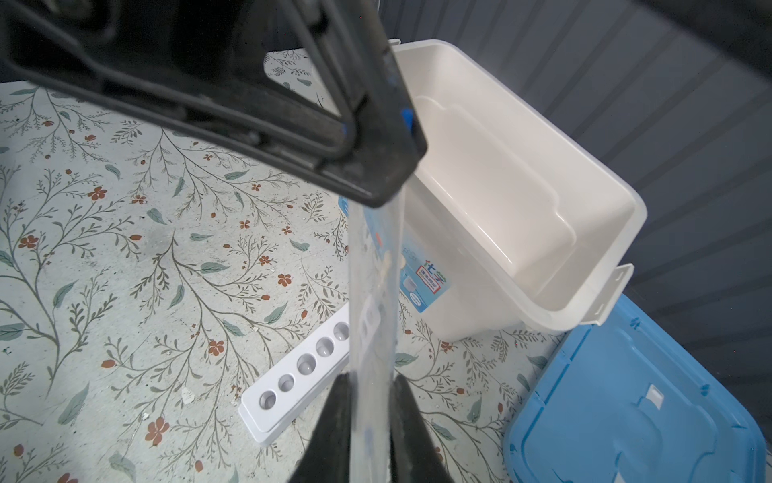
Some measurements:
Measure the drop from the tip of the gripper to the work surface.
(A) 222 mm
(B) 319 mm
(A)

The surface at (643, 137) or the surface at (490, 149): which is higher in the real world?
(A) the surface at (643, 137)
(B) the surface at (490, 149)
(A)

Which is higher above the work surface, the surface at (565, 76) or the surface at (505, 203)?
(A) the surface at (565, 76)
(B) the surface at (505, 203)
(A)

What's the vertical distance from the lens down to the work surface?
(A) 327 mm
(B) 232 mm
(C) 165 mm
(A)

